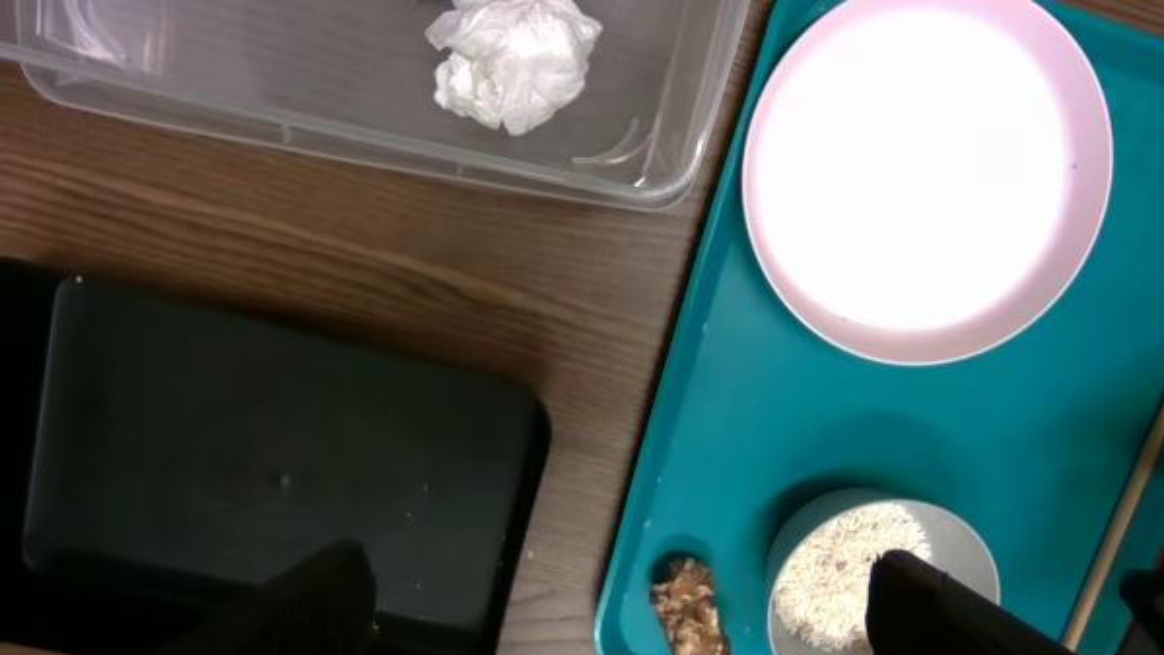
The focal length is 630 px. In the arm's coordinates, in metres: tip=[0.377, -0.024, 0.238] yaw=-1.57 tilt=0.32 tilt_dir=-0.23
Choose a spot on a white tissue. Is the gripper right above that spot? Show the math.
White tissue: pixel (512, 76)
Where the gripper would land: (586, 349)
Error right in the picture ≈ -0.034 m
Error up in the picture ≈ 0.126 m
Picture right, in the arm's axes = (cos(yaw), sin(yaw)) = (cos(-1.57), sin(-1.57)) = (0.001, -1.000)
Picture up, in the arm's axes = (-sin(yaw), cos(yaw)) = (1.000, 0.001)
Move = error right × picture right + error up × picture up = -0.034 × (0.001, -1.000) + 0.126 × (1.000, 0.001) = (0.126, 0.034) m
New position = tip + move = (0.377, -0.024) + (0.126, 0.034) = (0.503, 0.010) m
Length of the move = √(0.126² + 0.034²) = 0.131 m
Lined up (within 0.02 m)? 0.131 ≥ 0.02, so no
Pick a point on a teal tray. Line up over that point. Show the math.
Teal tray: pixel (999, 436)
Where the gripper would land: (586, 349)
Error right in the picture ≈ 0.233 m
Error up in the picture ≈ -0.049 m
Picture right, in the arm's axes = (cos(yaw), sin(yaw)) = (cos(-1.57), sin(-1.57)) = (0.001, -1.000)
Picture up, in the arm's axes = (-sin(yaw), cos(yaw)) = (1.000, 0.001)
Move = error right × picture right + error up × picture up = 0.233 × (0.001, -1.000) + (-0.049) × (1.000, 0.001) = (-0.049, -0.233) m
New position = tip + move = (0.377, -0.024) + (-0.049, -0.233) = (0.328, -0.257) m
Length of the move = √((-0.049)² + (-0.233)²) = 0.238 m
Lined up before moving (within 0.02 m)? 0.238 ≥ 0.02, so no
